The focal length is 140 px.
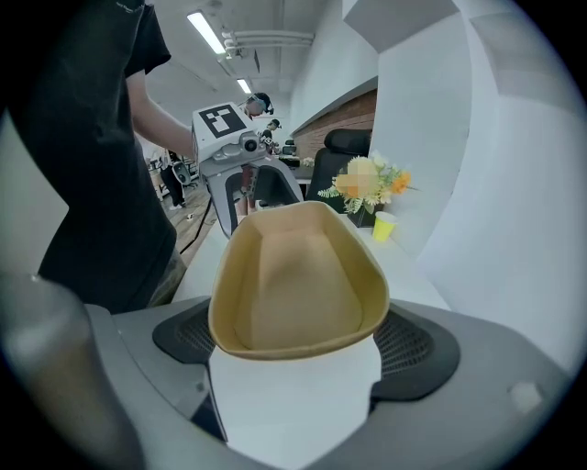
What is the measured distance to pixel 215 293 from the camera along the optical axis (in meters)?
0.073

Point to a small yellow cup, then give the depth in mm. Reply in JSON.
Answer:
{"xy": [383, 226], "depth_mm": 374}

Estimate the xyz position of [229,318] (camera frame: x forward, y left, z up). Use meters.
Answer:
(0.080, 0.044, -0.059)

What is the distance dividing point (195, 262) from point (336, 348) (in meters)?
0.379

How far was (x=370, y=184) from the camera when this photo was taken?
293 mm

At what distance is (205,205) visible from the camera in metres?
2.426

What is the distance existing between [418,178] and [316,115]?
5.820ft

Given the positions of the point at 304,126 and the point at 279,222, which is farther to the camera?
the point at 304,126

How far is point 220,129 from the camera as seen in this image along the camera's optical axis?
139 mm

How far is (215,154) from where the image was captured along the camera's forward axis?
15.3cm

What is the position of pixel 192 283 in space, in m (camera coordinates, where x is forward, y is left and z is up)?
(0.259, 0.232, -0.116)

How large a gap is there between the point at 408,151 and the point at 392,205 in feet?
0.607

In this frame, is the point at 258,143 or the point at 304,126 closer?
the point at 258,143

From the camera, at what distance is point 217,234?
15.88 inches

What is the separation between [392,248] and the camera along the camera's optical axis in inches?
14.94

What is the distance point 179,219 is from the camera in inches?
77.28

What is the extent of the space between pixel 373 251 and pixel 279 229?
0.313 metres
